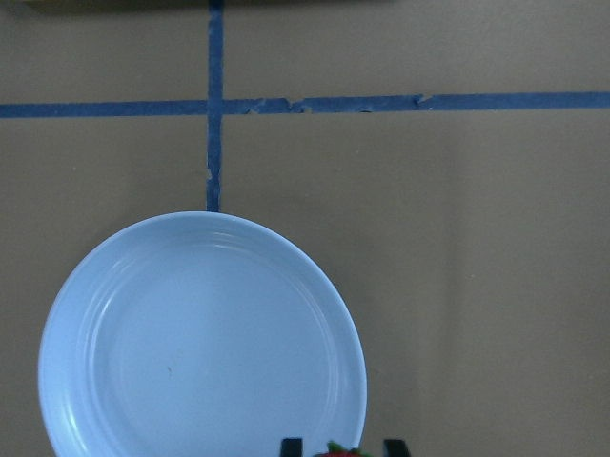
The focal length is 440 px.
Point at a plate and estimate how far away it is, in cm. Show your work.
Location: (200, 338)
Endpoints: (44, 334), (356, 334)
Size in the image = 356 - 44 = 312 px
True size ~ 18.9 cm
Distance = focal length * true size / size in the image = 440 * 18.9 / 312 = 26.7 cm
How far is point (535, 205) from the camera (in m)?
0.26
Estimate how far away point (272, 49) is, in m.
0.28
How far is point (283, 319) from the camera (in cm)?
27.2
